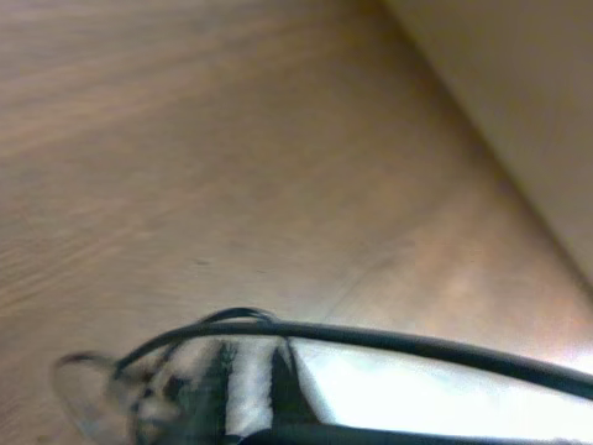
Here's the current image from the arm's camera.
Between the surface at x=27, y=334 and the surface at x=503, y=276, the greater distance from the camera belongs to the surface at x=503, y=276.
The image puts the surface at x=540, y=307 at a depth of 63.1cm.
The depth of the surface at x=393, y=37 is 71.8cm.
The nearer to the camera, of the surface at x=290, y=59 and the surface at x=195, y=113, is the surface at x=195, y=113.
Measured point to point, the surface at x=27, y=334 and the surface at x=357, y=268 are 31.2cm apart.
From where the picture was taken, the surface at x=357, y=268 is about 44.2cm away.
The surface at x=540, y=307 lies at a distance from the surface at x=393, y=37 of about 49.7cm.
